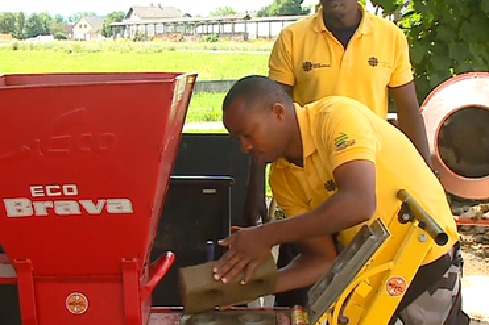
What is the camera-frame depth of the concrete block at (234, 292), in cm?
227.9
